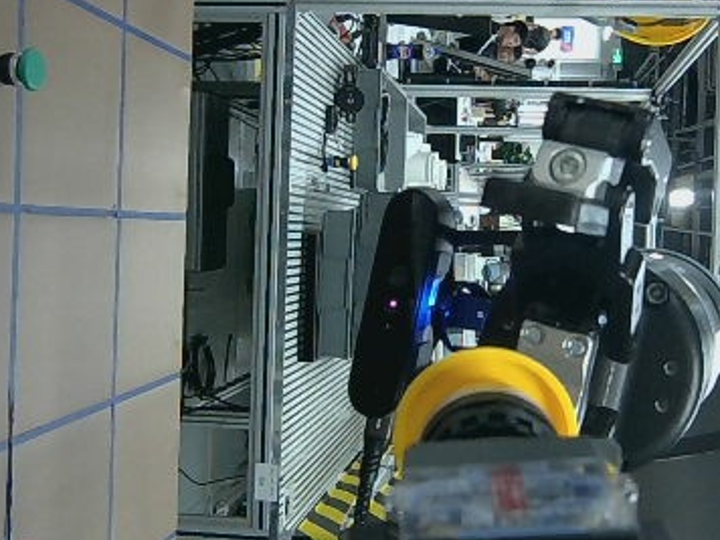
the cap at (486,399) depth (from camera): 177 mm
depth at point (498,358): 192 mm
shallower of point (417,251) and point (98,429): point (417,251)
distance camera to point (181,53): 1377 mm
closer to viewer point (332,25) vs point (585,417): point (585,417)
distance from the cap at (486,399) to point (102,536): 1140 mm
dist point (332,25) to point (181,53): 862 mm
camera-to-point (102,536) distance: 1218 mm
